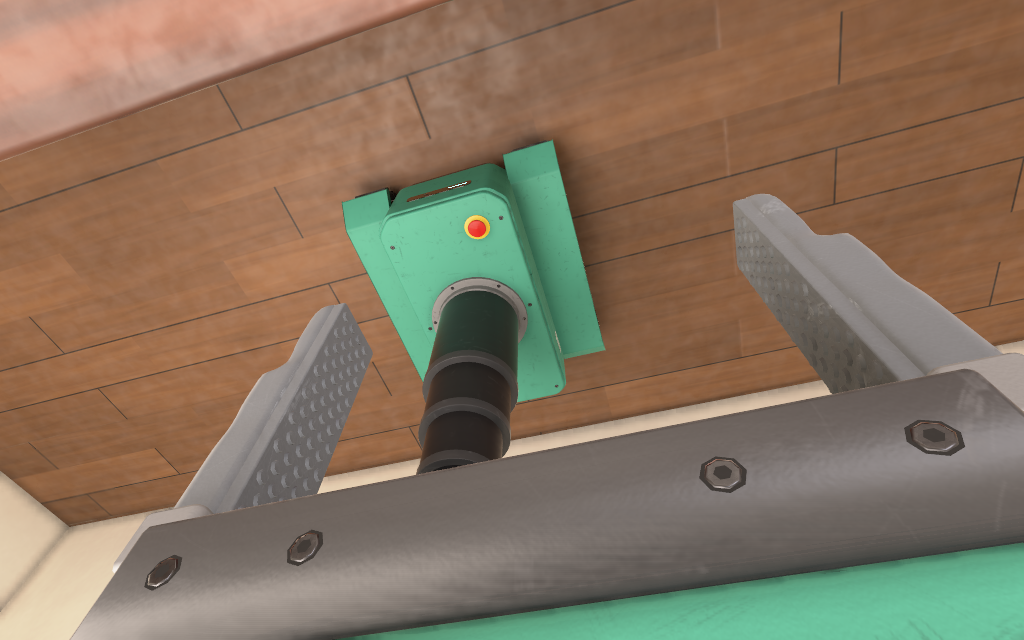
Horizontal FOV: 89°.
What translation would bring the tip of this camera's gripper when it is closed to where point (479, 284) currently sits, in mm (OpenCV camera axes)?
(-71, -59, 884)

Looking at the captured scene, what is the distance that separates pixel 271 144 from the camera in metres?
1.137

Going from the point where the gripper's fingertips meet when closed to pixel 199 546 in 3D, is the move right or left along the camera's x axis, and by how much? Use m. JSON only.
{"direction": "left", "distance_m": 0.049}

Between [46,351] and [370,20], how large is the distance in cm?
166.9

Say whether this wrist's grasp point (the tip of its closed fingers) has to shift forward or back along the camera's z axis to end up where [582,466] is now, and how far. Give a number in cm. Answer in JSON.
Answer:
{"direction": "back", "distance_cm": 8.9}

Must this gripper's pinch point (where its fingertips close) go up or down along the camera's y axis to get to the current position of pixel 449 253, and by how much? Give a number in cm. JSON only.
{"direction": "up", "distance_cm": 11.7}

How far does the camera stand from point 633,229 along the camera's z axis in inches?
48.38

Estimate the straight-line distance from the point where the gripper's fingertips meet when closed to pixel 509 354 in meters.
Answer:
0.766

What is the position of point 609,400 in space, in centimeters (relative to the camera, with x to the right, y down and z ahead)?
(28.2, 23.3, 152.5)

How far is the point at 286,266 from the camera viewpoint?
1.302 m

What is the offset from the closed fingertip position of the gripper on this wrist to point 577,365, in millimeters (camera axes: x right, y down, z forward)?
(174, 136, 1304)

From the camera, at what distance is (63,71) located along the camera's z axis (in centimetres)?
36.7

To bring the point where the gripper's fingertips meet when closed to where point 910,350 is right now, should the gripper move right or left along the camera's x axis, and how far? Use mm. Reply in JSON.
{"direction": "right", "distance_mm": 53}

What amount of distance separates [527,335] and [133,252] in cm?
99.6

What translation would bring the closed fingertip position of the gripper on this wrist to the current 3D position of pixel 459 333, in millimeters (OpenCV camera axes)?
(-98, 34, 760)

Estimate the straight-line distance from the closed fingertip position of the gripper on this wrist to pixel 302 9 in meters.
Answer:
0.307

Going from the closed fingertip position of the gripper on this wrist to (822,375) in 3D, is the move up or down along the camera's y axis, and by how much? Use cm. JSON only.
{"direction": "down", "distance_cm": 2.1}

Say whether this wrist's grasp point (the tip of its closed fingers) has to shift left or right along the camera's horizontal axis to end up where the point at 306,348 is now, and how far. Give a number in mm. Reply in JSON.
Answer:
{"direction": "left", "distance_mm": 61}

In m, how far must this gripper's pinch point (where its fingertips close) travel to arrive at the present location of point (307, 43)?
0.305

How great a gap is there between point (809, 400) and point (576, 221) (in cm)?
118.9
